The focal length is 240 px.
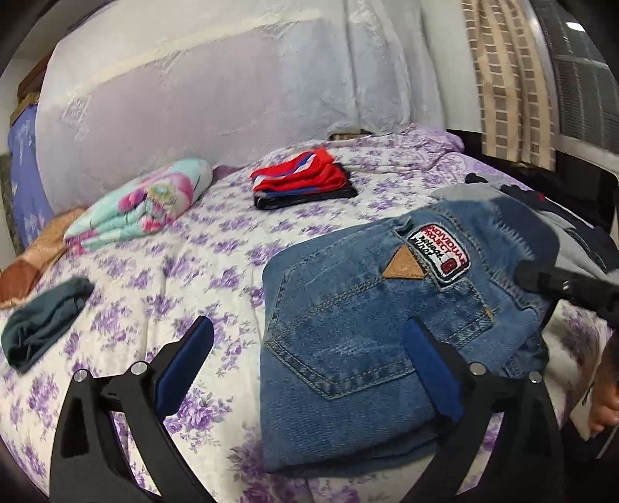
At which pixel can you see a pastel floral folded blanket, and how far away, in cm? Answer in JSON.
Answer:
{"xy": [147, 201], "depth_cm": 46.3}

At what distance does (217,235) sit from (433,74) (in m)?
1.140

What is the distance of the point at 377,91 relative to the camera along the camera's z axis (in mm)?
749

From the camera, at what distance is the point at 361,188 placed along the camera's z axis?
59.6 centimetres

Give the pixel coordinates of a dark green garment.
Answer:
[43, 321]

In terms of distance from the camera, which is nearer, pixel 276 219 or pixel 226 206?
pixel 276 219

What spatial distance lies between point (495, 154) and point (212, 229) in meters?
0.891

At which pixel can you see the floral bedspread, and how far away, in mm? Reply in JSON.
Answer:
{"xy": [186, 279], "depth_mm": 315}

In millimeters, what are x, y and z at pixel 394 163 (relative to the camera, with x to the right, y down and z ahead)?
(292, -301, 715)

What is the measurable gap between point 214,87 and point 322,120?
43.6cm

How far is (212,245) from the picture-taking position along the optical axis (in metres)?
0.402

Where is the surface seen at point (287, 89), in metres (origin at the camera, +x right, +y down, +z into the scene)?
(-0.071, -0.600, 0.721)

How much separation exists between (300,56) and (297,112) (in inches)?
9.47

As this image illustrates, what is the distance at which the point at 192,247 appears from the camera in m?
0.398

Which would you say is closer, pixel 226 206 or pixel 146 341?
pixel 146 341

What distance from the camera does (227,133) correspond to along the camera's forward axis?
2.574ft

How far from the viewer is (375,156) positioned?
0.752m

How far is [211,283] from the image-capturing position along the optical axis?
0.990ft

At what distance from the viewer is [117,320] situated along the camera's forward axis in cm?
22.0

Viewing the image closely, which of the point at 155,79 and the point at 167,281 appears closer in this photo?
the point at 167,281
